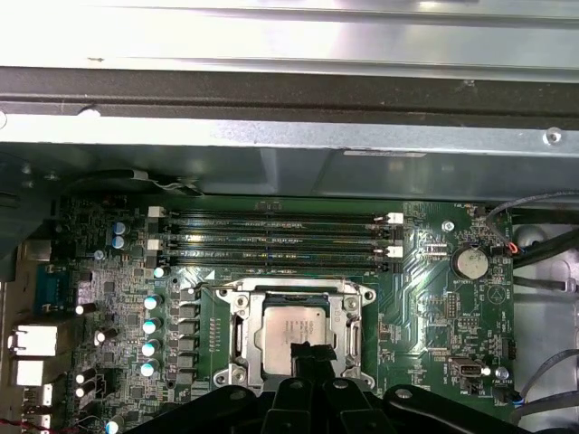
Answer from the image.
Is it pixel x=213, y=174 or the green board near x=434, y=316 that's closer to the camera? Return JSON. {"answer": "pixel x=213, y=174"}
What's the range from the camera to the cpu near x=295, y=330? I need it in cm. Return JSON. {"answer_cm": 22.3}
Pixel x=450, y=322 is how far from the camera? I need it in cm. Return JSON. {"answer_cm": 23.2}
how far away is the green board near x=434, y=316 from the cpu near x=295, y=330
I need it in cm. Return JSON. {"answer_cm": 9.2}
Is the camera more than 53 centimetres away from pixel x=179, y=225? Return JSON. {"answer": false}
